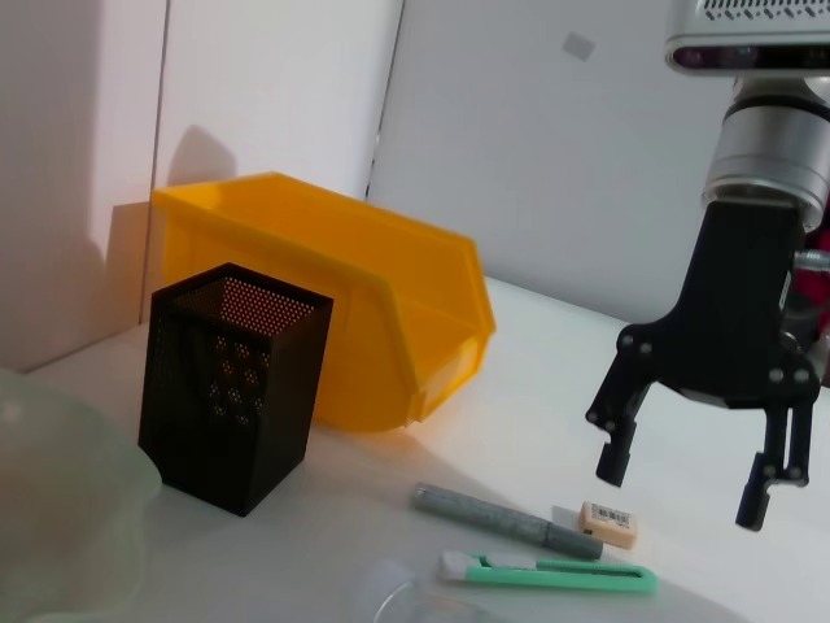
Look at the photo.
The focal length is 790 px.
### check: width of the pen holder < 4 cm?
No.

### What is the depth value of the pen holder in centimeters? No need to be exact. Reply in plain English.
Estimated at 40 cm.

